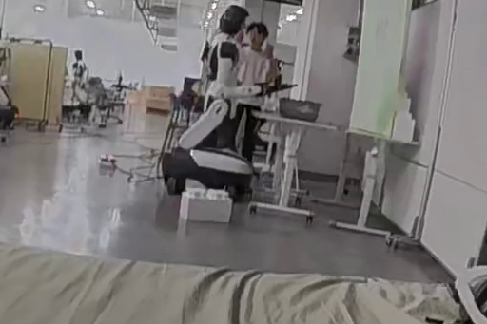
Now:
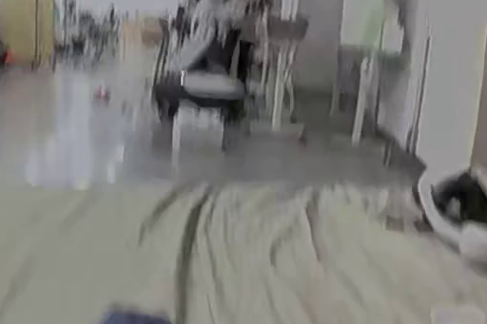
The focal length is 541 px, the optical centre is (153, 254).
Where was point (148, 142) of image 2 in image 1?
[152, 213]
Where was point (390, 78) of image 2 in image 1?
[397, 166]
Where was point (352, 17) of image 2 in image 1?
[363, 104]
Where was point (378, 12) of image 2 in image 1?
[390, 101]
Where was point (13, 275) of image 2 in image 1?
out of view
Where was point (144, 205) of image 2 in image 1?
[183, 285]
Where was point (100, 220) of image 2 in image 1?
[137, 300]
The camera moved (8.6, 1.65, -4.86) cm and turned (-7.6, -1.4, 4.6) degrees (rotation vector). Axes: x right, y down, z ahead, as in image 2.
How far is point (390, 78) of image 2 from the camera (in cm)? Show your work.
Match in image 1: (397, 166)
Lens distortion: too large to triangulate
Depth ≈ 379.0 cm
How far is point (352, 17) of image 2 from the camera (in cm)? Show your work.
Match in image 1: (363, 104)
Lens distortion: too large to triangulate
Depth ≈ 389.7 cm
